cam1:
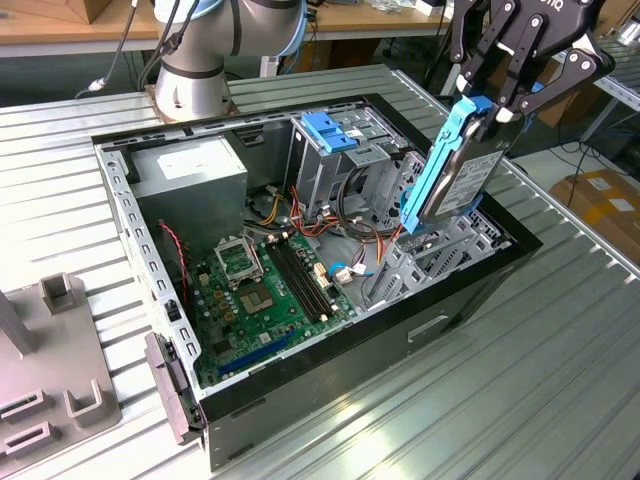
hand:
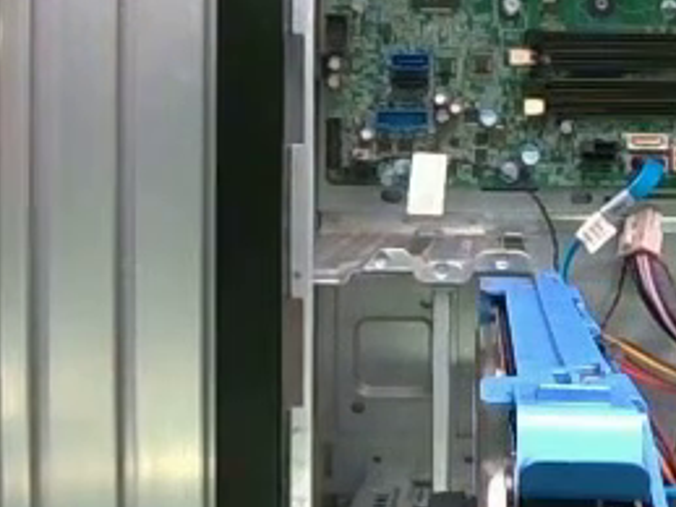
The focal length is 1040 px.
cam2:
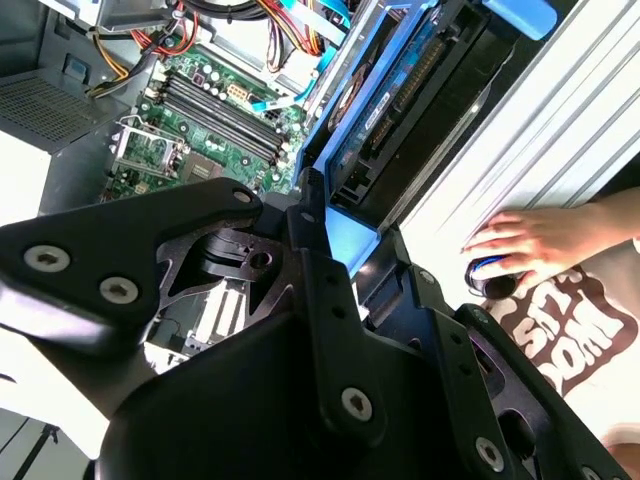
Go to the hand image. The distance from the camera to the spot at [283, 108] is thirty centimetres.
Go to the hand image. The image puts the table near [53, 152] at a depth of forty-nine centimetres.
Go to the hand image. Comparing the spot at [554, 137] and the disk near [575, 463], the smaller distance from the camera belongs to the disk near [575, 463].
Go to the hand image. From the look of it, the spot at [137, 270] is forty-nine centimetres from the camera.
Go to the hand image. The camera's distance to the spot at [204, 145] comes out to forty-eight centimetres.
